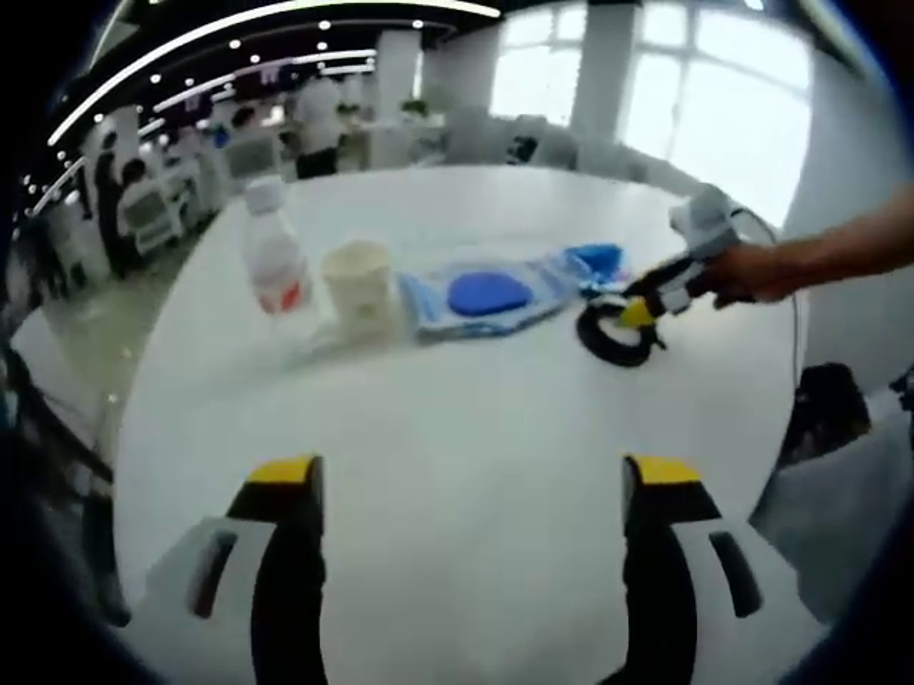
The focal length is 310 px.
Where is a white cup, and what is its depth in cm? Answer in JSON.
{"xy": [357, 270], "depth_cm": 26.1}
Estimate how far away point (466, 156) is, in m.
2.080
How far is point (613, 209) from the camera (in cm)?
81.5
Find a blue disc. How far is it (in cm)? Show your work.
Pixel: (480, 293)
Edge pixels: (449, 293), (531, 293)
Size in pixels = 531 - 449 = 82 px
Actual size: about 10.4 cm
Distance = focal length * actual size / size in pixels = 310 * 10.4 / 82 = 39.3 cm
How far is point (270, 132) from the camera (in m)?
1.379
